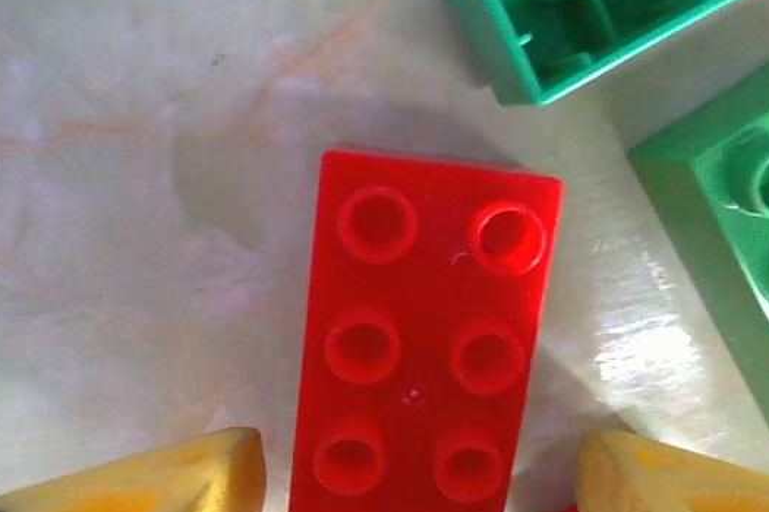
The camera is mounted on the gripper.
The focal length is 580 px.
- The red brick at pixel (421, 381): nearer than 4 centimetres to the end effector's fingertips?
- yep
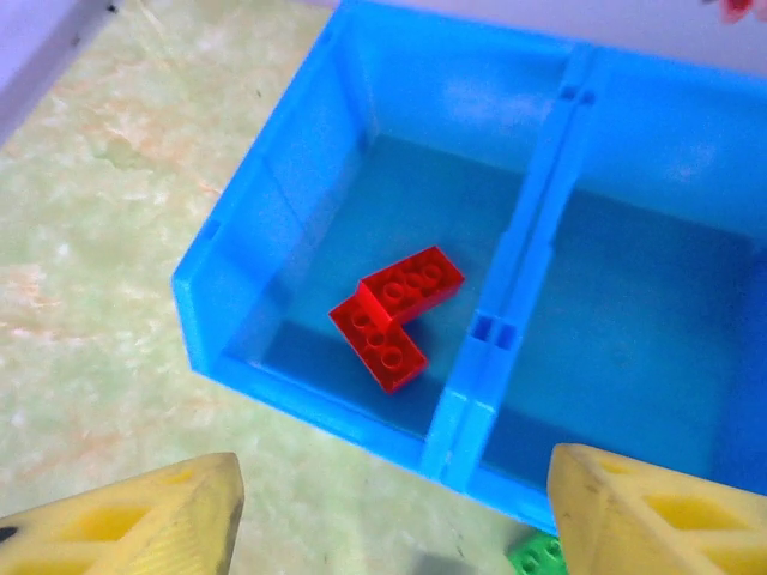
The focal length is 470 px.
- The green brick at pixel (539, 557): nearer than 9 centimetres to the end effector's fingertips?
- nope
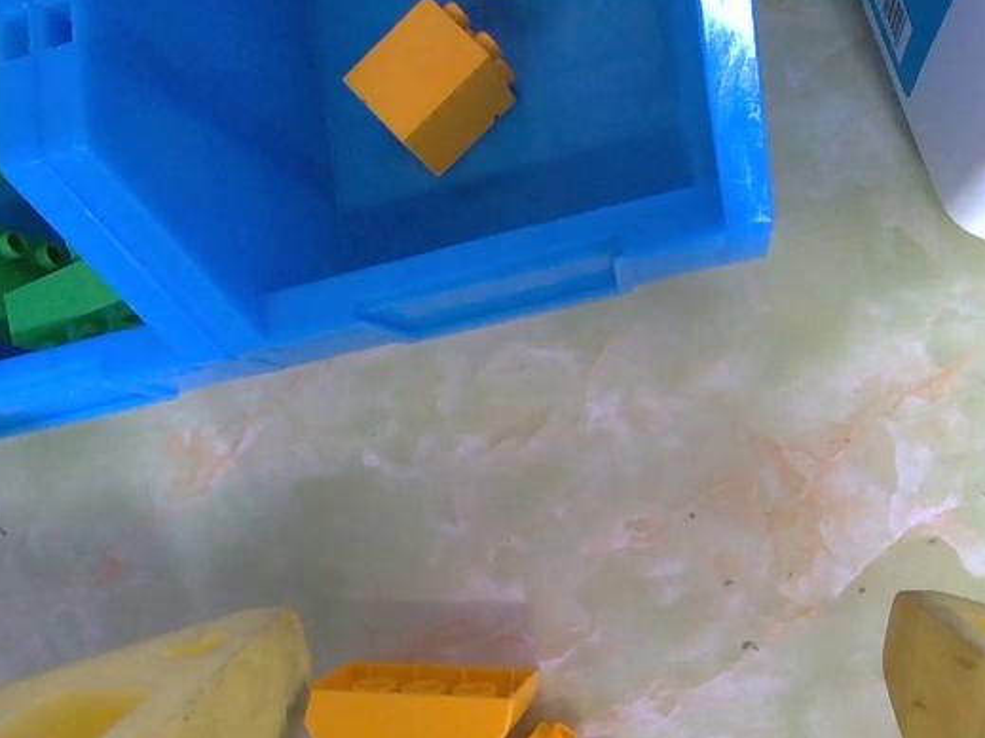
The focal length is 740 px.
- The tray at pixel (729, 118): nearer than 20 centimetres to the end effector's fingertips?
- yep
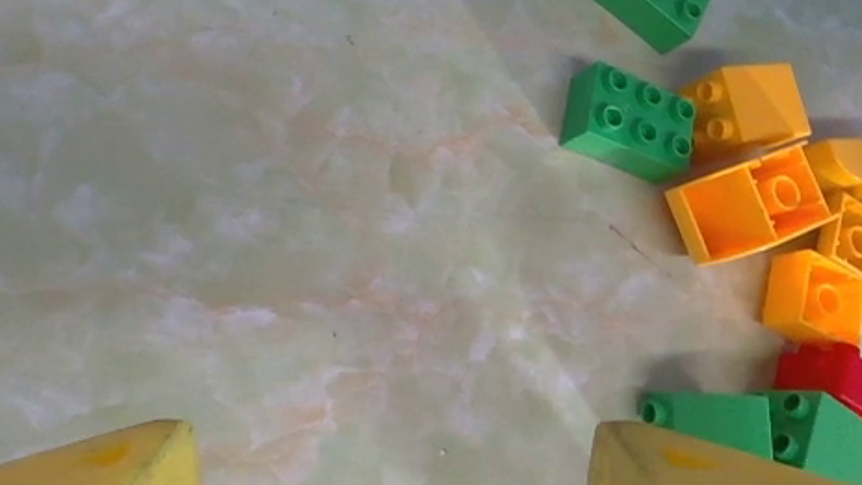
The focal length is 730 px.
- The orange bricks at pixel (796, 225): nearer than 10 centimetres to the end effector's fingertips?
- nope
